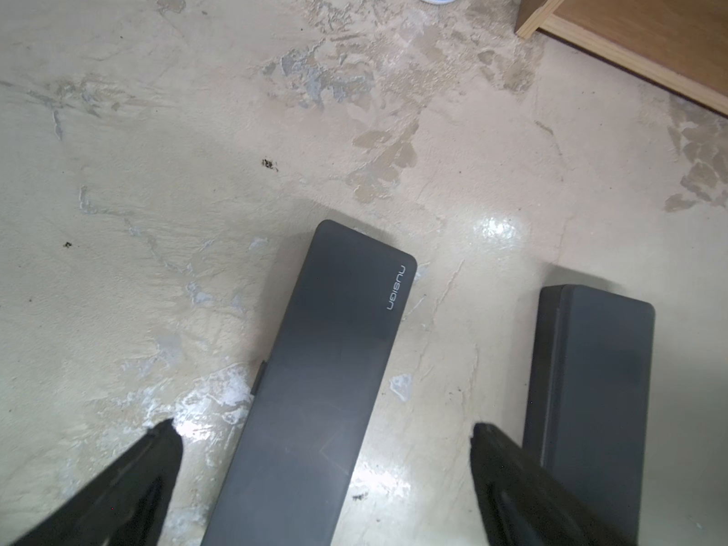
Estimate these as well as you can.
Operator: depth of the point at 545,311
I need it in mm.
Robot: 241 millimetres
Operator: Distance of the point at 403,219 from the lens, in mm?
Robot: 225 millimetres
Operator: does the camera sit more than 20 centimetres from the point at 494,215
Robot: yes
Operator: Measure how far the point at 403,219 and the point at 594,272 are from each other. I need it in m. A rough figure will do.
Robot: 0.16 metres
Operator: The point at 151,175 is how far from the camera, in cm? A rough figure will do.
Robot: 18 centimetres
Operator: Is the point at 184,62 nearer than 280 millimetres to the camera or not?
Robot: yes
